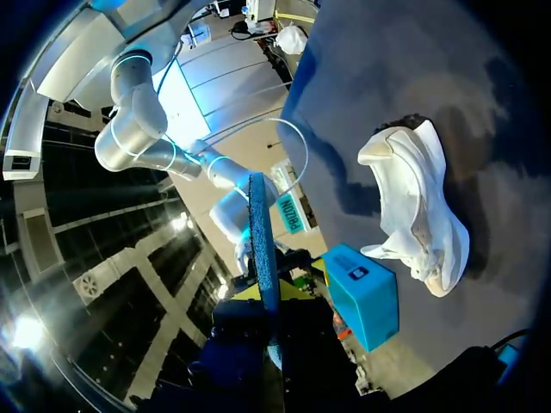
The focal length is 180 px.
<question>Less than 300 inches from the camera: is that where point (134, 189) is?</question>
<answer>Yes</answer>
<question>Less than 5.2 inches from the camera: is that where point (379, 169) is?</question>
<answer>No</answer>
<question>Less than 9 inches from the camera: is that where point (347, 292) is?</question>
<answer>No</answer>
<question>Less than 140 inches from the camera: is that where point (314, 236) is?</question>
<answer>Yes</answer>
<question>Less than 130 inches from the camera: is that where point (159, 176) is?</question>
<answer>No</answer>
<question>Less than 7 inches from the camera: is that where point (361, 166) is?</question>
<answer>No</answer>
